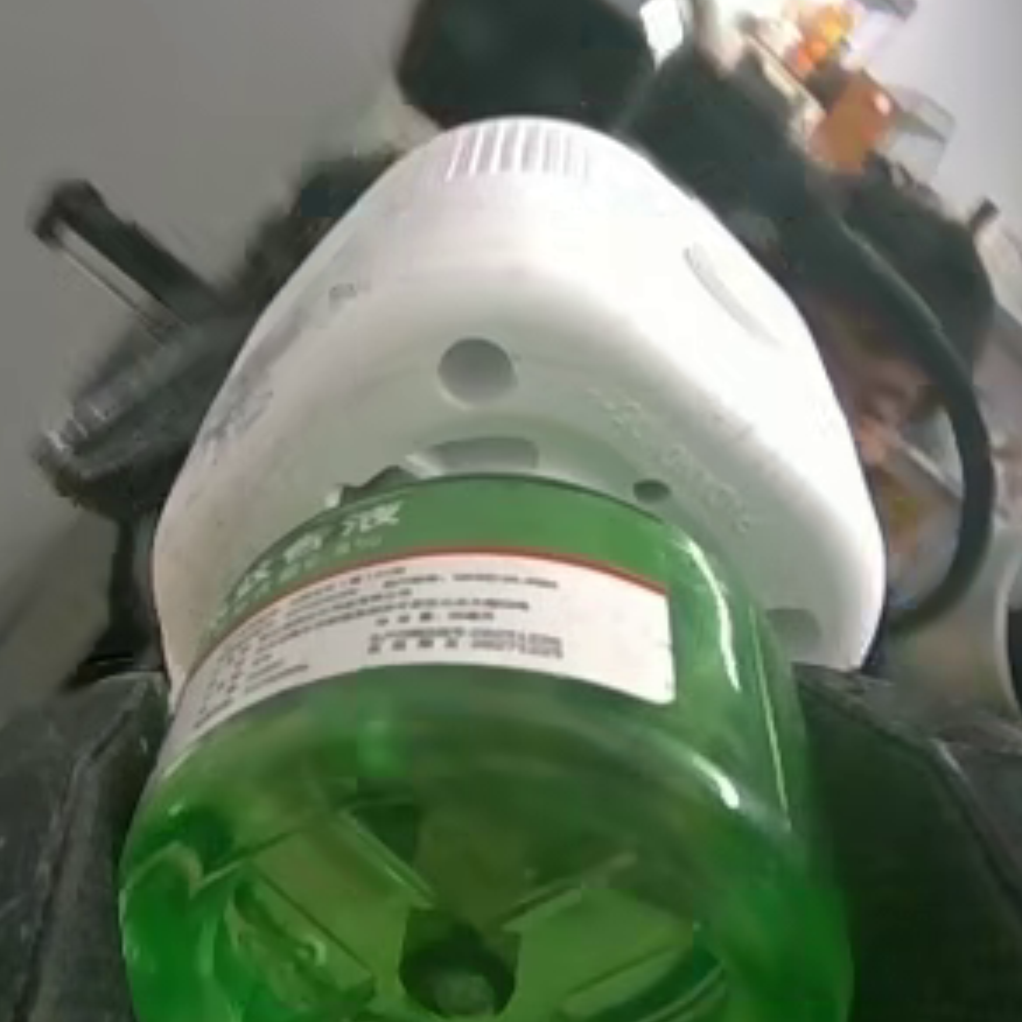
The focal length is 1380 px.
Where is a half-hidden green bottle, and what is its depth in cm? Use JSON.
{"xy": [484, 939], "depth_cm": 8.1}
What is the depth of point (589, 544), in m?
0.086
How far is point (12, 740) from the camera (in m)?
0.084
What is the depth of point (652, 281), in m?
0.106
